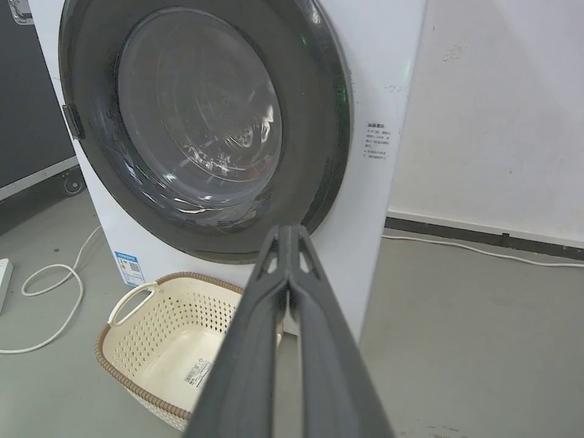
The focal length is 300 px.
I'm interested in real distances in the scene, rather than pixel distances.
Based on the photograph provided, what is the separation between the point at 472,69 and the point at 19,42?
4.620 feet

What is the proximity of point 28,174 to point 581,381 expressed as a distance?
1701mm

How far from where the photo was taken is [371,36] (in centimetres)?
33.5

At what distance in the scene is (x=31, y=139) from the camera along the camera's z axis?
1.02 meters

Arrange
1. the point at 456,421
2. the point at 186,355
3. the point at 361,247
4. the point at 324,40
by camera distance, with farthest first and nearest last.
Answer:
the point at 186,355
the point at 456,421
the point at 361,247
the point at 324,40

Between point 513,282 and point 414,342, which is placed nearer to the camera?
point 414,342

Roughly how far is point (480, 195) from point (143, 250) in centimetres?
94.9

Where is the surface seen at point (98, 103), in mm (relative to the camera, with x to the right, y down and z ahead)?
(-331, -198, 488)

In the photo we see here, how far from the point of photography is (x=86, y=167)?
1.936ft

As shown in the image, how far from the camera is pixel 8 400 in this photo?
1.770 feet

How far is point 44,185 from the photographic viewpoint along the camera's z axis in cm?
127.8

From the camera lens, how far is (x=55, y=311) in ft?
2.40

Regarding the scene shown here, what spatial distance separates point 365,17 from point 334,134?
0.427 ft

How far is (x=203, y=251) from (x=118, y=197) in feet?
0.66

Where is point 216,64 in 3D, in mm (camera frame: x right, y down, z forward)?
(-111, -229, 431)

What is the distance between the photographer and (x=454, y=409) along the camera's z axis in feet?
1.83

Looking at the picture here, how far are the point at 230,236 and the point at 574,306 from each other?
0.90 meters

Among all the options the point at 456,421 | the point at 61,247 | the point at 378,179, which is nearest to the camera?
the point at 378,179

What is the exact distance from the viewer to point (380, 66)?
34.7cm

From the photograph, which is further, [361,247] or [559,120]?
[559,120]

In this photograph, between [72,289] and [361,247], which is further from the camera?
[72,289]

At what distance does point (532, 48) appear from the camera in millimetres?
702

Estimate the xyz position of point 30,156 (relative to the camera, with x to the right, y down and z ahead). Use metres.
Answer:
(-0.962, -0.230, 1.029)
